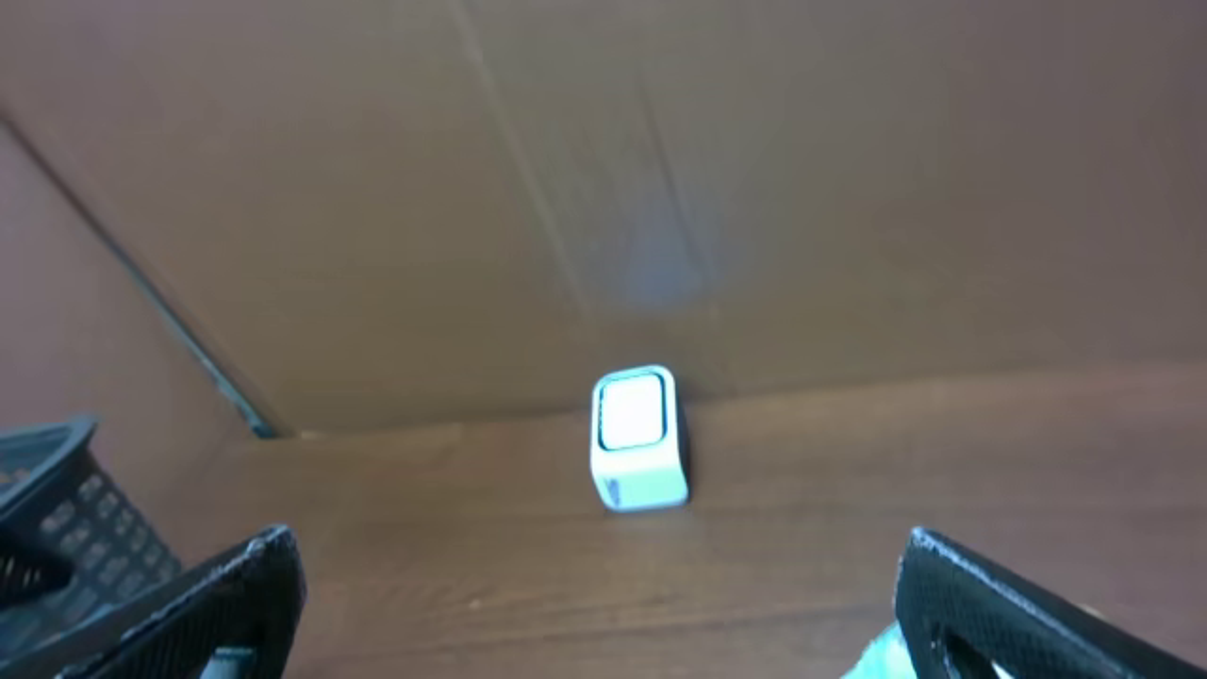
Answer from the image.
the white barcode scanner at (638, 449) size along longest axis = 15 centimeters.
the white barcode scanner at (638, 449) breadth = 9 centimeters.
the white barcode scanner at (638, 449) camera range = 60 centimeters.
